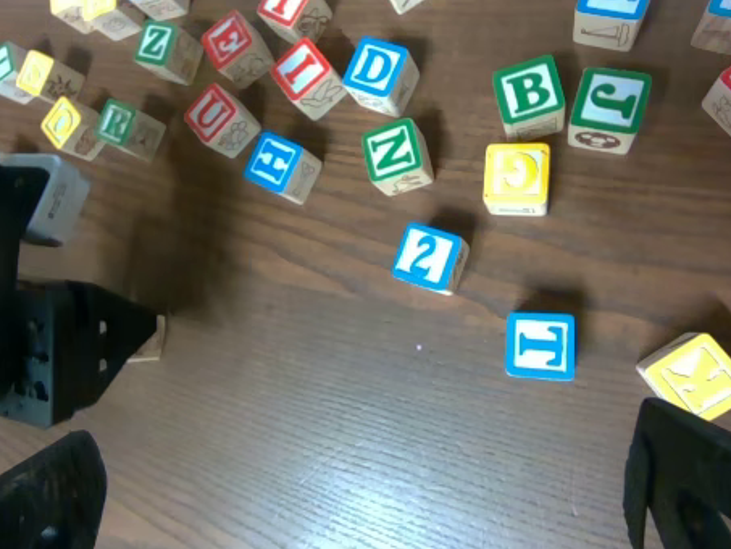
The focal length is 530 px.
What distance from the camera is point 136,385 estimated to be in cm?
35.7

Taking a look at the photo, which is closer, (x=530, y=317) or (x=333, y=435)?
(x=530, y=317)

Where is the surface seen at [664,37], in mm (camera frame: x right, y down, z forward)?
(154, -122, 271)

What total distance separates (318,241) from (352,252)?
0.078 feet

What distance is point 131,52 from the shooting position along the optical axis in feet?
1.28

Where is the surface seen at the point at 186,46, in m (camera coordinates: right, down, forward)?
(-0.122, -0.156, 0.351)

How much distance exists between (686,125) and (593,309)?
10.3 centimetres

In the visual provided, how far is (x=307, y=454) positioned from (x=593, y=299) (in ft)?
0.60

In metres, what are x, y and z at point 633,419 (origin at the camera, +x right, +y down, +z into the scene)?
(0.130, 0.070, 0.258)

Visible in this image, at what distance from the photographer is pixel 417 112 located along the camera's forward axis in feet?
1.02

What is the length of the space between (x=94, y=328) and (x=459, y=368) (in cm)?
19.4

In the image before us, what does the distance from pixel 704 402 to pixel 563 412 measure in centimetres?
6.4

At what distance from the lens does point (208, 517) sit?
1.077 ft

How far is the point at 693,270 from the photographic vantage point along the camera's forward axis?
10.10 inches

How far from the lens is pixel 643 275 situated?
10.37 inches

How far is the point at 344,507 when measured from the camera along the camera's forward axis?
11.81 inches

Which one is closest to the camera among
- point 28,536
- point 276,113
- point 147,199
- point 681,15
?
point 28,536

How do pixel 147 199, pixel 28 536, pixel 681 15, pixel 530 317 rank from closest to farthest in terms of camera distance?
pixel 28 536 → pixel 530 317 → pixel 681 15 → pixel 147 199

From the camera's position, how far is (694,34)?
0.844 feet

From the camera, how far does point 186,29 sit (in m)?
0.38

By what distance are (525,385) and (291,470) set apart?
0.479 feet

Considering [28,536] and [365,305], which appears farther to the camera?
[365,305]
